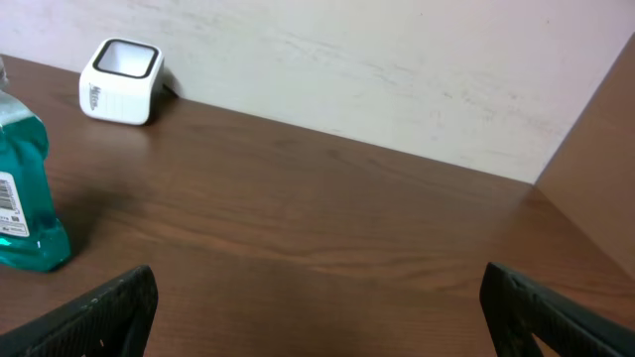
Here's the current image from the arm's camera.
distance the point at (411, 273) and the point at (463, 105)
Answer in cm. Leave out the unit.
37
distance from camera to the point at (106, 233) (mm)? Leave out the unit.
292
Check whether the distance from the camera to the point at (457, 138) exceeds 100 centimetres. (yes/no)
No
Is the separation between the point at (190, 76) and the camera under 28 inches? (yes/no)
Yes
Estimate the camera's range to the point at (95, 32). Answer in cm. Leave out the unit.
52
